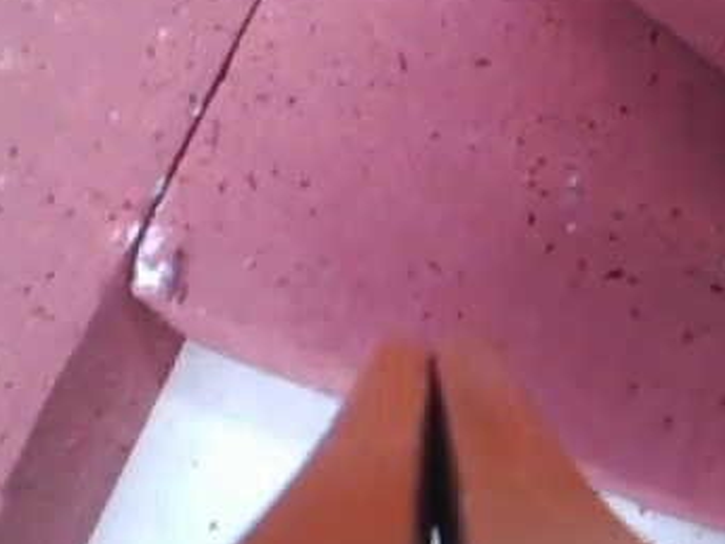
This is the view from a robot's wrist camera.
**The bricks at x=509, y=143 and the spot at x=185, y=419: which is further from the camera?**
The spot at x=185, y=419 is the more distant one.

**What's the distance to the spot at x=597, y=221 from the camera position? A rough figure will do.**
Roughly 17 cm.

**What is the direct line distance between the spot at x=85, y=221 and the spot at x=597, y=221? A rough figure will do.**
It's about 8 cm.

**Distance of the spot at x=232, y=217 from camera < 9 cm?**
nope

**the camera and the spot at x=19, y=40 more than 11 cm apart?**
yep

**what depth is the spot at x=364, y=45 at
A rough figure will do.**
Around 18 cm.

